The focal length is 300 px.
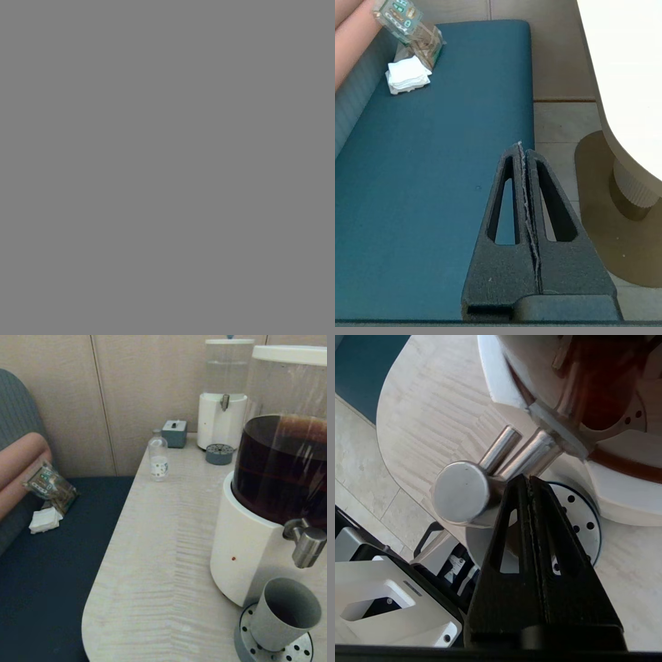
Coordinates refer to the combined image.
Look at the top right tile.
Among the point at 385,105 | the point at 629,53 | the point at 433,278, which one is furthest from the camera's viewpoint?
the point at 385,105

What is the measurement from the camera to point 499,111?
88.3 centimetres

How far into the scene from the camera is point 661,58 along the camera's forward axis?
0.46 metres

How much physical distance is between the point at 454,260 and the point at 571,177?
867 millimetres

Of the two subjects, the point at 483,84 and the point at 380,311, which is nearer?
the point at 380,311

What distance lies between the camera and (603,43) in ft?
1.63

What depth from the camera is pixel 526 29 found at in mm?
1261

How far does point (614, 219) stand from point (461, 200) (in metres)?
0.70

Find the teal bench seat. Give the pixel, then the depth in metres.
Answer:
(420, 190), 0.700 metres

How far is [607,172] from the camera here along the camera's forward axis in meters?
1.28

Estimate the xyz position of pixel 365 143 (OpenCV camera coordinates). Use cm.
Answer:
(-37.5, -5.5, 82.2)

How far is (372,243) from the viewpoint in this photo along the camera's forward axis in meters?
0.62

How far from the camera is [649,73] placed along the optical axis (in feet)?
1.41

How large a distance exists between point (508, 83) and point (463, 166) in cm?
38.1

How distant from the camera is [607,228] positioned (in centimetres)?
110.1

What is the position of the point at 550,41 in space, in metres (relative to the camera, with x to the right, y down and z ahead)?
(0.251, -0.593, 1.446)

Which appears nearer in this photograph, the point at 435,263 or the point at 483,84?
the point at 435,263

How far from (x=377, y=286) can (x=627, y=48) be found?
616 mm
